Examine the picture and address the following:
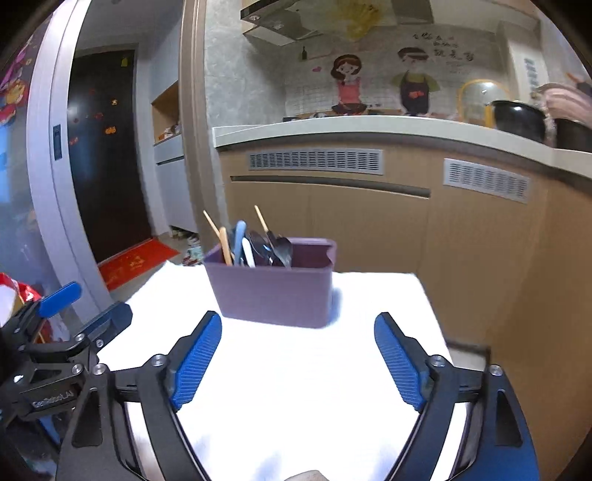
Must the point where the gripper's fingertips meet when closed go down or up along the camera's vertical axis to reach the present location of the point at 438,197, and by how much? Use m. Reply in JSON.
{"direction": "up", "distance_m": 0.197}

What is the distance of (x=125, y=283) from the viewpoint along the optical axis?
4.505 ft

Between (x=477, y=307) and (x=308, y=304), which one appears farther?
(x=477, y=307)

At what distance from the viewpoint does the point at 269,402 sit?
219 mm

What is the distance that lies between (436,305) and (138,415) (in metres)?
0.89

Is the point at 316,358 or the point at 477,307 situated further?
the point at 477,307

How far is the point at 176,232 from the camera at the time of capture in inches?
82.66

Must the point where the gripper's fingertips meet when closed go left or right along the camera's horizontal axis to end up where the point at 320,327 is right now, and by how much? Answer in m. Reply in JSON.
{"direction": "right", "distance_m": 0.033}

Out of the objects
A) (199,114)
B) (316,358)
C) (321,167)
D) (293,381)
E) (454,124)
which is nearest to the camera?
(293,381)

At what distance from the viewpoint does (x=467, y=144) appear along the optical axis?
45.3 centimetres

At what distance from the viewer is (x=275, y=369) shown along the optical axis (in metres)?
0.26

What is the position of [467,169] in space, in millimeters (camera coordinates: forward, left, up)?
(487, -486, 233)

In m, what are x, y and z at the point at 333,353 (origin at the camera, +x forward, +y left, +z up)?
(0.278, -0.049, -0.136)

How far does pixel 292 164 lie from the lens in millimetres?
829

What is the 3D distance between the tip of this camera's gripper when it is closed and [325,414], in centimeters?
16.2

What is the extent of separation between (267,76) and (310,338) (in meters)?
1.48

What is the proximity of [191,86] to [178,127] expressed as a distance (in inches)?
48.38

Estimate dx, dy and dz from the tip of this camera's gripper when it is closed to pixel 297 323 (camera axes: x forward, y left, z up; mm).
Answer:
(194, 1, -71)

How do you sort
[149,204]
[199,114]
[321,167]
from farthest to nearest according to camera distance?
1. [149,204]
2. [199,114]
3. [321,167]

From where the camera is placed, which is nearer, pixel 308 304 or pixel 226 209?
pixel 308 304

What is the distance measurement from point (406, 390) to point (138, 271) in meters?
2.00

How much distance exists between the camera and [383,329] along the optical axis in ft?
0.33

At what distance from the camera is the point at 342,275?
442mm

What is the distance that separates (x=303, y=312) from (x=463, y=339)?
0.80 m

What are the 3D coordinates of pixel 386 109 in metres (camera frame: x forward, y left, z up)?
(0.994, -0.487, 0.769)

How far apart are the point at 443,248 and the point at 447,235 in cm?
4.4

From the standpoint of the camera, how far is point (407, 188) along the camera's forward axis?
0.63 m
